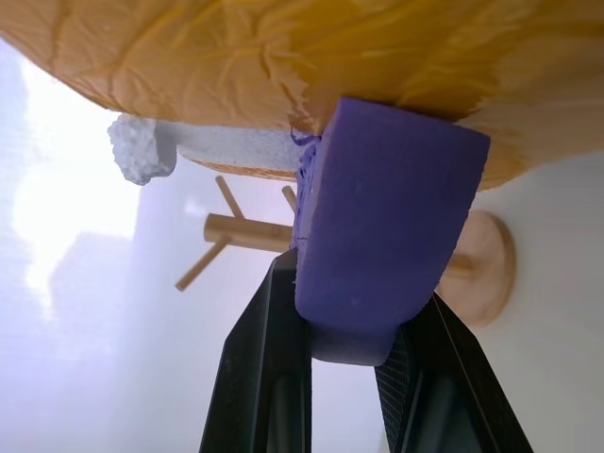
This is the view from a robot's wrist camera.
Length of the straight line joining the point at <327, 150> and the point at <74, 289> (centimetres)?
54.9 cm
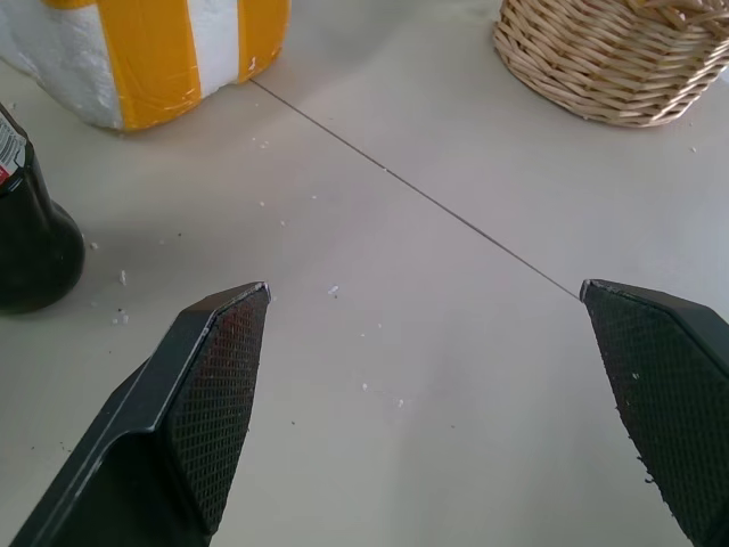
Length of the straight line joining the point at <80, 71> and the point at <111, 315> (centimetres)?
12.9 cm
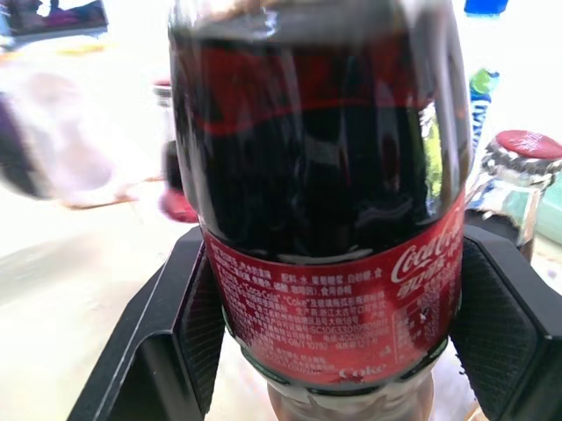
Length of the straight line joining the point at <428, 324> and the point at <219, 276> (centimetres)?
4.0 cm
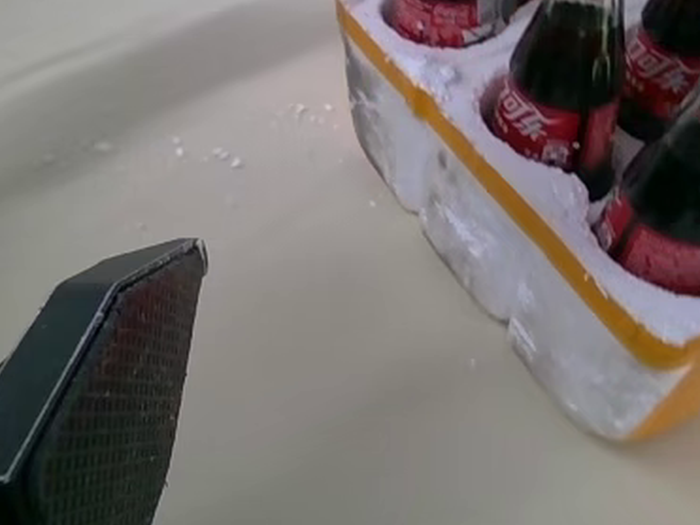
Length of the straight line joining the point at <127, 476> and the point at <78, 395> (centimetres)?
1.4 cm
